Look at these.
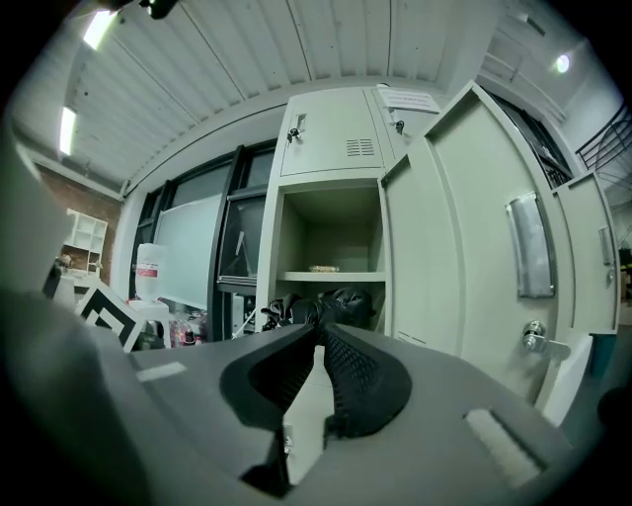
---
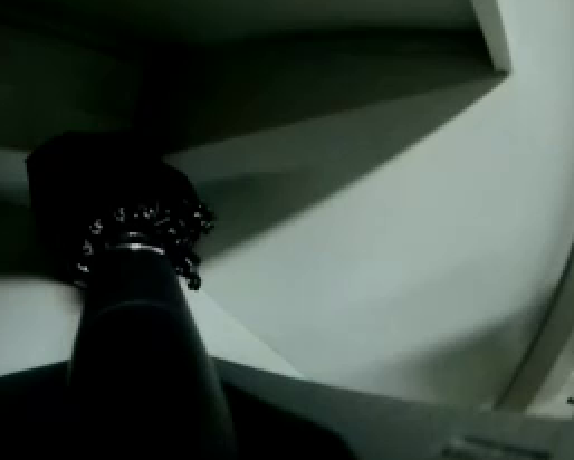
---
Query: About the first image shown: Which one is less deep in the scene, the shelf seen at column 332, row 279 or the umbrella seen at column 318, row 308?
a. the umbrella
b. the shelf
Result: a
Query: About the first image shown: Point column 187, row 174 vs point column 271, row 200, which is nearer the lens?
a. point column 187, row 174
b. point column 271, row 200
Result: b
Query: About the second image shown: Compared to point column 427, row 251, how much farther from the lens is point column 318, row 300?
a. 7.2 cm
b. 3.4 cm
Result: b
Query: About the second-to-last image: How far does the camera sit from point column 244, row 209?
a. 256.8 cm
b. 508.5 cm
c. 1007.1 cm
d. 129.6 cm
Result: d
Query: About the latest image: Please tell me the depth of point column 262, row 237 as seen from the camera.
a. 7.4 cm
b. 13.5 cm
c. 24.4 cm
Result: c
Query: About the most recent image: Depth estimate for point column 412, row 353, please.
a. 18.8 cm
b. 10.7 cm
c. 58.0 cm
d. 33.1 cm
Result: a
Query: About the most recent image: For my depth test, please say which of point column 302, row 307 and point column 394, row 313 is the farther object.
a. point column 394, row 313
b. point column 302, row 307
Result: b
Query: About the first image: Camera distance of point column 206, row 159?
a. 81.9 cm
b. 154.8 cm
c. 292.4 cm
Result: b
